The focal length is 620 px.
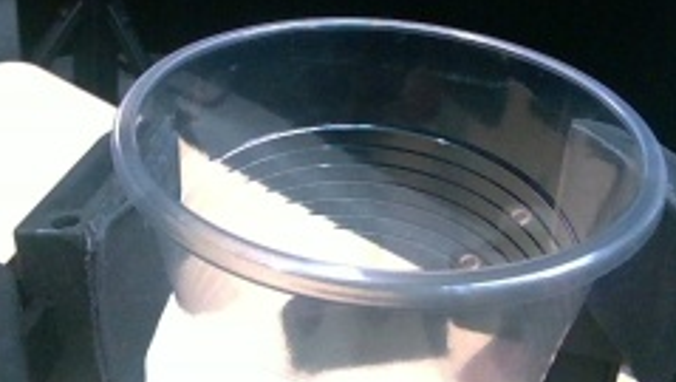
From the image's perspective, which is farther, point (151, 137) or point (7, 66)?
point (7, 66)

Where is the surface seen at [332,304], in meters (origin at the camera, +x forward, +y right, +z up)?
(0.066, -0.001, -0.012)

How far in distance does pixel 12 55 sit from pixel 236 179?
70.80 inches

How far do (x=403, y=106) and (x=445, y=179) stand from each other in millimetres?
19

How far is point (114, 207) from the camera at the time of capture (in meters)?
0.074

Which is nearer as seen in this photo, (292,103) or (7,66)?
(292,103)

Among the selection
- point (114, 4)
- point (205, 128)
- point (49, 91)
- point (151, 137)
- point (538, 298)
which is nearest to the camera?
point (538, 298)

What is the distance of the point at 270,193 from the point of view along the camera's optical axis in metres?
0.138

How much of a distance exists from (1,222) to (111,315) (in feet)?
1.084

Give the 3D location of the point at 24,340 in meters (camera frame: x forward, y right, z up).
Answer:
(0.062, -0.032, -0.015)

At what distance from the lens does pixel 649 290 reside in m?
0.087

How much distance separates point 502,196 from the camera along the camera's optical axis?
0.422 ft

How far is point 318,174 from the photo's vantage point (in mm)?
146

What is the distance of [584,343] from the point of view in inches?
5.05

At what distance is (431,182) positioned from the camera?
0.144m

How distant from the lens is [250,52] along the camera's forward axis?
11.9 cm

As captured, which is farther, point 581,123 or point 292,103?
point 292,103

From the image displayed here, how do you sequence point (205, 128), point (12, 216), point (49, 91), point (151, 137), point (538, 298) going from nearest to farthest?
1. point (538, 298)
2. point (151, 137)
3. point (205, 128)
4. point (12, 216)
5. point (49, 91)

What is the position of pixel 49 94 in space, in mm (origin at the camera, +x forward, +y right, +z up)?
(478, -231, 77)

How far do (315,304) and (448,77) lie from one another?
77 millimetres

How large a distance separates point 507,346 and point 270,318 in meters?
0.028

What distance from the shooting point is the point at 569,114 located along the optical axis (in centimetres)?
10.6
